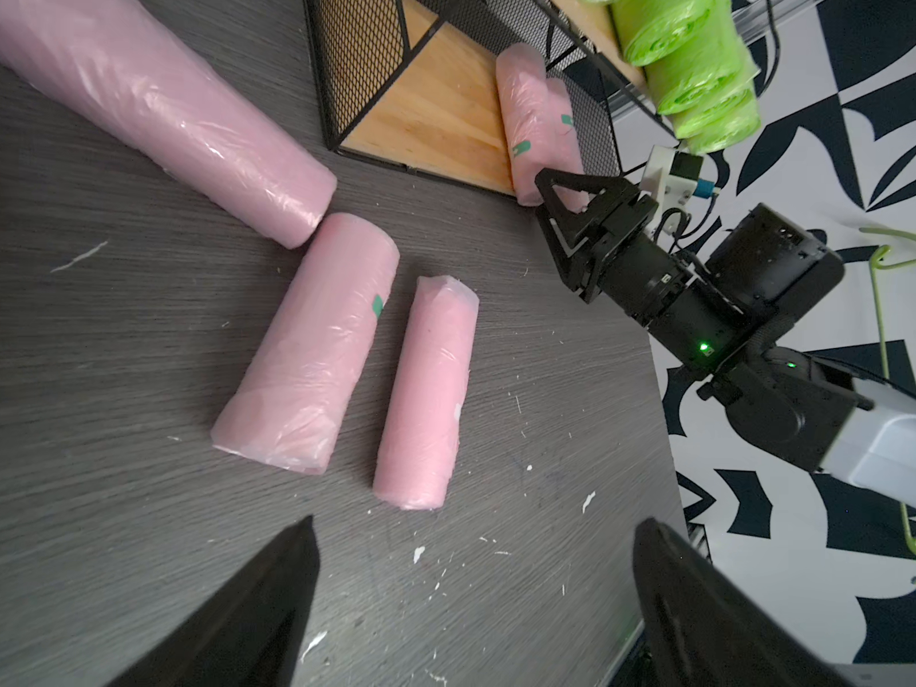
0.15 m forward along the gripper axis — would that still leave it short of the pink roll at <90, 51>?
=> No
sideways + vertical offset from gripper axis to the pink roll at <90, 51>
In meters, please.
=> Left by 0.148 m, up by 0.112 m
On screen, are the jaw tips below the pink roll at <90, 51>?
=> Yes
